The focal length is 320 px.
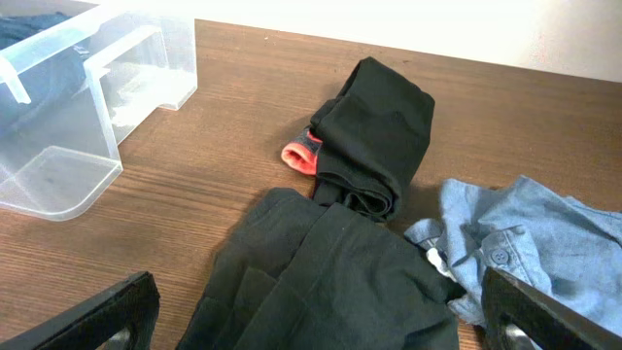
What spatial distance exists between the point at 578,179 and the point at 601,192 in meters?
0.02

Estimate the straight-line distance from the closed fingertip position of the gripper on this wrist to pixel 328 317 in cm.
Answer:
12.6

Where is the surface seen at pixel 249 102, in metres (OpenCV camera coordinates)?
(-0.075, -0.091, 0.404)

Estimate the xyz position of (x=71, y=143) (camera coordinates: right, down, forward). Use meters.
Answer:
(-0.220, -0.028, 0.290)

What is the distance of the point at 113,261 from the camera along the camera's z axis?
0.774 ft

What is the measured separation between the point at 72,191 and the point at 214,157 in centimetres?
12.7

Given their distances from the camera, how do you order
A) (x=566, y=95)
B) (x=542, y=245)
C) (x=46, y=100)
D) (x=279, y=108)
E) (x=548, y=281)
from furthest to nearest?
(x=566, y=95)
(x=279, y=108)
(x=46, y=100)
(x=542, y=245)
(x=548, y=281)

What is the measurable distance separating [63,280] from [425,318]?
0.25 meters

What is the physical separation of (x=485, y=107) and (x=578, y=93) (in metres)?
0.20

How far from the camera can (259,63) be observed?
480 mm

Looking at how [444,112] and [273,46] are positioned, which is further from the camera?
[273,46]

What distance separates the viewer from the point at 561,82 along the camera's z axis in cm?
54.7

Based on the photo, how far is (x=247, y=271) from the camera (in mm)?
209

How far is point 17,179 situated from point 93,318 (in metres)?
0.29

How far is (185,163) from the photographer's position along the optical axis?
0.32 metres

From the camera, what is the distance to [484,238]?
0.22 meters

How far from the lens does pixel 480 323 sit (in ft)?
0.66

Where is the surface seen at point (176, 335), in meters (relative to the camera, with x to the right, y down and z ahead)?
(-0.086, 0.106, 0.204)

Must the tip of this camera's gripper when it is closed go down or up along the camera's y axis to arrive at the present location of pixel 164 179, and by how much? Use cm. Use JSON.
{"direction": "up", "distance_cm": 3.0}

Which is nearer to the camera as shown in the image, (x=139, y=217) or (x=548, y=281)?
(x=548, y=281)

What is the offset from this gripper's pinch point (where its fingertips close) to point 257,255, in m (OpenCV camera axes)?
(-0.038, 0.026, 0.139)

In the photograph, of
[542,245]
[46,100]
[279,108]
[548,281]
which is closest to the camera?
[548,281]

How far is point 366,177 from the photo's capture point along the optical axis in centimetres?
25.9

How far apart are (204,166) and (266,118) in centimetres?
10.6

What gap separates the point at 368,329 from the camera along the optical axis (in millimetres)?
204

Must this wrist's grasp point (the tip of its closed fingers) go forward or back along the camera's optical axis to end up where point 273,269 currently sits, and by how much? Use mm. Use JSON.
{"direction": "forward", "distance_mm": 131}

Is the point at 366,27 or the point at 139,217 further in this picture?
the point at 366,27
